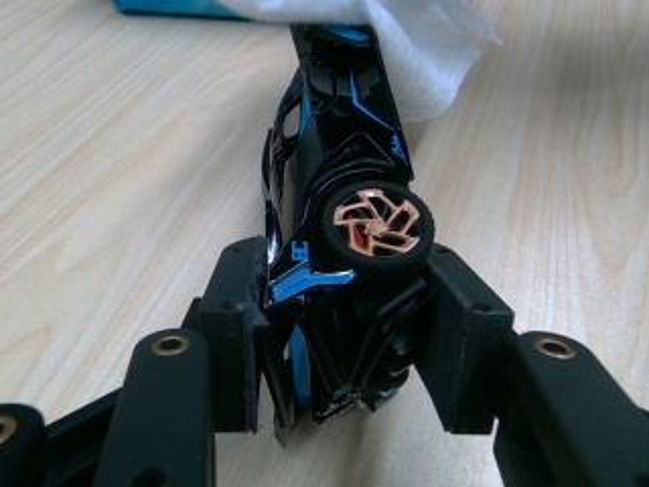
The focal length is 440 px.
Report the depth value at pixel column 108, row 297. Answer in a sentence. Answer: From the viewpoint of this photo, pixel column 108, row 297 is 14.8 centimetres away.
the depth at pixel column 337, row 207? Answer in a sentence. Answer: The distance between the camera and pixel column 337, row 207 comes out to 7.3 centimetres.
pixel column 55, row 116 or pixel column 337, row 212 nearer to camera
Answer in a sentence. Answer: Pixel column 55, row 116 and pixel column 337, row 212 differ in depth, and the closer of them is pixel column 337, row 212.
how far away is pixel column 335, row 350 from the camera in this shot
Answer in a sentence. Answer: Pixel column 335, row 350 lies at roughly 8.0 centimetres from the camera.
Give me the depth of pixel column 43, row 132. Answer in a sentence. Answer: From the lens, pixel column 43, row 132 is about 20.0 centimetres away.
